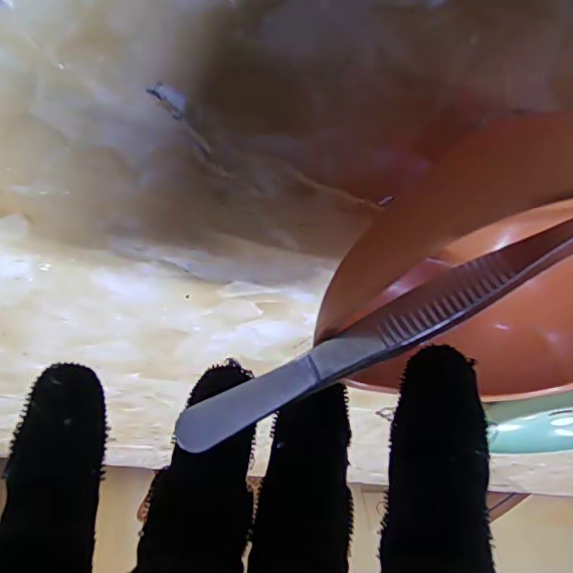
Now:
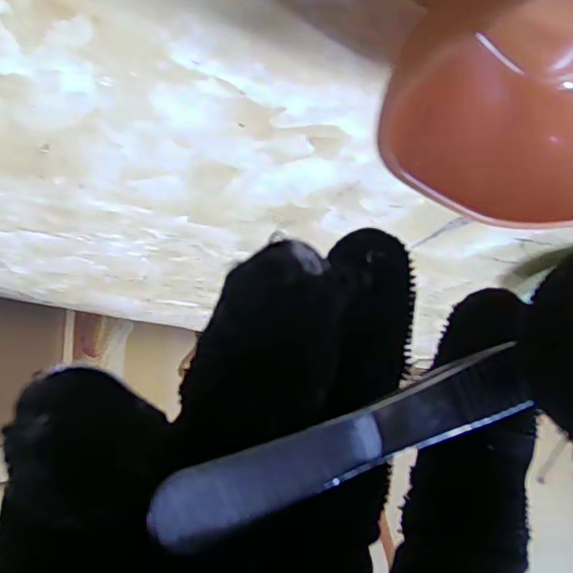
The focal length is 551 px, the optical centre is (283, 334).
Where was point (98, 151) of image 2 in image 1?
[39, 324]
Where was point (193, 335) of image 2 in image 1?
[152, 472]
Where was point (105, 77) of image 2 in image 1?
[43, 264]
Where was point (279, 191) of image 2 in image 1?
[232, 347]
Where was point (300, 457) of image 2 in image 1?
moved
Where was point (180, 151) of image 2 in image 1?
[126, 320]
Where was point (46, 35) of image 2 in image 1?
out of view
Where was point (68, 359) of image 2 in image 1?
hidden
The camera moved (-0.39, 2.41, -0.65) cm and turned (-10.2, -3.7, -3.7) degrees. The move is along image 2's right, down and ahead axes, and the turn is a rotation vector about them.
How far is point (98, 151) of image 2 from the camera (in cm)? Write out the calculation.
Same point in image 1: (39, 324)
Lens distortion: small
Corrected for the turn = (39, 324) rotated by (10.2, 3.7, 3.7) degrees = (80, 211)
Disparity in y = 211 − 151 = 60 px
Pixels from centre = 211 − 334 = -123 px
Depth = (focal length × move down − pixels from centre × move ahead) ÷ disparity = (551 × 2.41 − (-123) × (-0.65)) ÷ 60 = (1327.91 − 79.95) ÷ 60 = 1247.96 ÷ 60 = 20.8 cm
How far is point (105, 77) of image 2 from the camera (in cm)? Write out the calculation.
Same point in image 1: (43, 264)
Lens distortion: small
Corrected for the turn = (43, 264) rotated by (10.2, 3.7, 3.7) degrees = (84, 149)
Disparity in y = 149 − 77 = 72 px
Pixels from centre = 149 − 334 = -185 px
Depth = (focal length × move down − pixels from centre × move ahead) ÷ disparity = (551 × 2.41 − (-185) × (-0.65)) ÷ 72 = (1327.91 − 120.25) ÷ 72 = 1207.66 ÷ 72 = 16.8 cm
